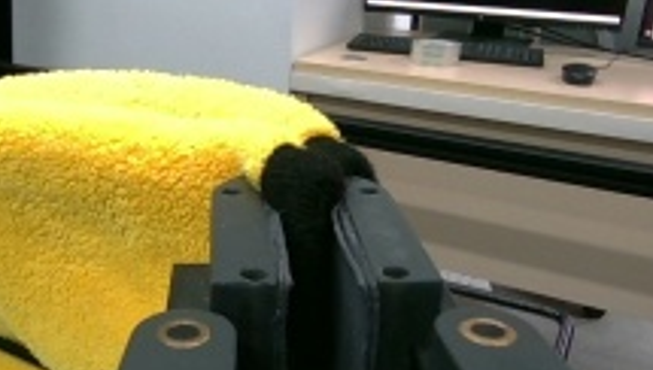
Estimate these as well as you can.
Query: From the point at column 74, row 53, how far is the point at column 80, row 159, in inches?
Result: 67.1 inches
Query: Is the point at column 399, row 59 at less than 20 inches from the camera? Return a boolean.
Result: false
Query: Which one is more in the foreground, the point at column 496, row 34 or the point at column 34, row 165?
Result: the point at column 34, row 165
Query: is the point at column 80, row 159 nearer to camera compared to the point at column 563, row 159
Return a boolean.
Result: true
Query: Tell me if the point at column 499, row 150 is beyond 83 inches from the camera. Return a boolean.
Result: false
Query: How far away does the point at column 74, row 53 sit from the point where this was shot, in inches?
Result: 65.5 inches
